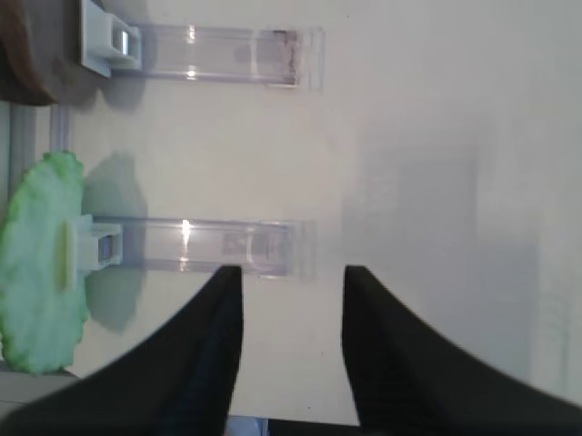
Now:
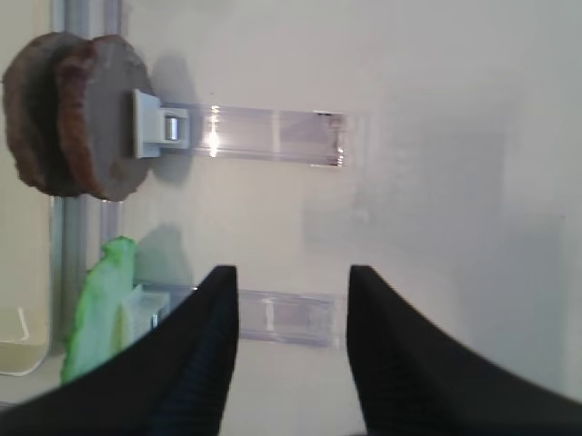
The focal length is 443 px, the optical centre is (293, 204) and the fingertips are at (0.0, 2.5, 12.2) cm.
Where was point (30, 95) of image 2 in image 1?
out of view
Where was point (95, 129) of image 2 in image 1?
[34, 12]
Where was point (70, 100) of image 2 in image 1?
out of view
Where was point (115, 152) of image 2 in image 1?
[58, 49]
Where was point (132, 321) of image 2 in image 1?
[78, 242]
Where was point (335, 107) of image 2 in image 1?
[290, 24]
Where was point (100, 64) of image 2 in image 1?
out of view
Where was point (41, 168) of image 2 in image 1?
out of view
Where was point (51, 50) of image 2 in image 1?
out of view
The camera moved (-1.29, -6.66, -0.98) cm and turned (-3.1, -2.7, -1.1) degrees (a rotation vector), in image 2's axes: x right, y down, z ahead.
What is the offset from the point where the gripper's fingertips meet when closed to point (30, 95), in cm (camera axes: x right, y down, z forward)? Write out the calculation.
In image 1: out of view, so can't triangulate
Estimated depth ~ 21.4 cm
Right of the camera = (x - centre x) * depth / focal length = (30 - 293) * 21.4 / 443 = -12.7 cm
Down from the camera = (y - centre y) * depth / focal length = (95 - 204) * 21.4 / 443 = -5.3 cm
From the fingertips = (right, down, depth) - fingertips = (-12.7, -5.3, 21.4) - (0.0, 2.5, 12.2) = (-12.7, -7.8, 9.2) cm
Between the fingers? no
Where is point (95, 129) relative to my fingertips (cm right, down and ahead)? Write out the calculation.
In image 1: (34, 12)
Lens distortion: small
Corrected for the turn = (34, 12) rotated by (3.1, 2.7, 1.1) degrees = (59, -17)
Shift in y = -17 - 129 = -146 px
Pixels from centre = -17 - 204 = -221 px
Depth = (focal length * move down - pixels from centre * move ahead) / shift = (443 * (-6.66) - (-221) * (-0.98)) / (-146) = (-2950.38 - 216.58) / (-146) = -3166.96 / (-146) = 21.7 cm
Right of the camera = (x - centre x) * depth / focal length = (95 - 293) * 21.7 / 443 = -9.7 cm
Down from the camera = (y - centre y) * depth / focal length = (129 - 204) * 21.7 / 443 = -3.7 cm
From the fingertips = (right, down, depth) - fingertips = (-9.7, -3.7, 21.7) - (0.0, 2.5, 12.2) = (-9.7, -6.2, 9.5) cm
Between the fingers? no
